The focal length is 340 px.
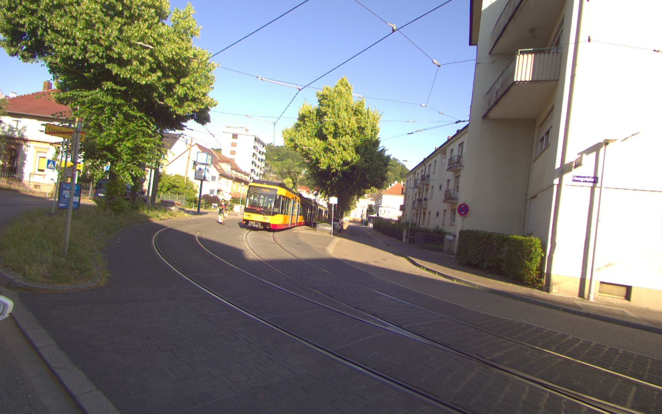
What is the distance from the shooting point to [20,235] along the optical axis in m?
6.29

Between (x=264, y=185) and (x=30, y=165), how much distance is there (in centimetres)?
2761

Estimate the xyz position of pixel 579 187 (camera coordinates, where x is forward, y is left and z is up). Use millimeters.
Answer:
(10404, -7539, 845)

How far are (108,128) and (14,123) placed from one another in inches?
1137

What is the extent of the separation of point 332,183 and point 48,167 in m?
23.9

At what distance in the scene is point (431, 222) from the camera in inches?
1509

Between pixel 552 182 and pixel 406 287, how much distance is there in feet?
20.6

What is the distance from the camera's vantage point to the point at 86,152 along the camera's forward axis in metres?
14.6

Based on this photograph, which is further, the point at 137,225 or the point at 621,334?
the point at 137,225

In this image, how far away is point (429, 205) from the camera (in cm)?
4066

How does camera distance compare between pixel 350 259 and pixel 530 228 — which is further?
pixel 530 228

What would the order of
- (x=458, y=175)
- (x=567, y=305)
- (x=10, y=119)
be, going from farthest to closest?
(x=10, y=119) → (x=458, y=175) → (x=567, y=305)

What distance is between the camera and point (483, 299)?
8628 mm

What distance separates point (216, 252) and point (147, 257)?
239 centimetres

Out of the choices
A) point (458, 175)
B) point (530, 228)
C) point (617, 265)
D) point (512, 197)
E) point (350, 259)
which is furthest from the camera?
point (458, 175)

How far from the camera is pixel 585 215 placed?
10.3 m

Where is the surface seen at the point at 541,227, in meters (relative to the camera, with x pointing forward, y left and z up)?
(12.01, -7.36, -0.37)

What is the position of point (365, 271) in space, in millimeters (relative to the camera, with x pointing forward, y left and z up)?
(10369, -995, -1626)

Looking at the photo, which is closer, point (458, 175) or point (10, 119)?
point (458, 175)

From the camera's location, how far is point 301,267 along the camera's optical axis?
9.43 meters

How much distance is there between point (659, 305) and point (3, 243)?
1562 cm

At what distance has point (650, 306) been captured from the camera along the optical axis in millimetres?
9665

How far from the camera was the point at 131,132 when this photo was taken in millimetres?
15696
